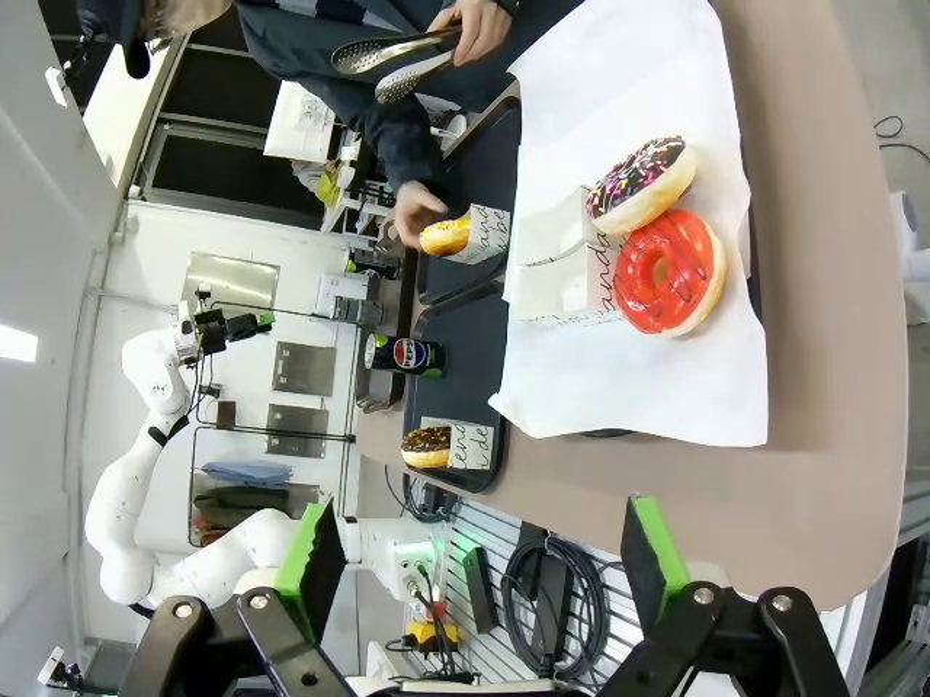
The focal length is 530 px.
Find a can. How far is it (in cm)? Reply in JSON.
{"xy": [414, 356], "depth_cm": 76.4}
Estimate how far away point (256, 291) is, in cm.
347.6
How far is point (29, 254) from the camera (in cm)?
210.9
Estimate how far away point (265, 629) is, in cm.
8.3
